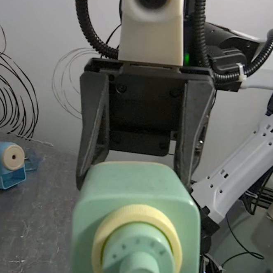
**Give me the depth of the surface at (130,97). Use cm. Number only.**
20.9

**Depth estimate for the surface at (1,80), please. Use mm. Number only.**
747

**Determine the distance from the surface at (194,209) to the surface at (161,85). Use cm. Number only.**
10.7

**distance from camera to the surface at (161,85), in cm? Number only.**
20.2

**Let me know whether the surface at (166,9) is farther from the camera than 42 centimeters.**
no

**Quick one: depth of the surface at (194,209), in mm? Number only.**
115

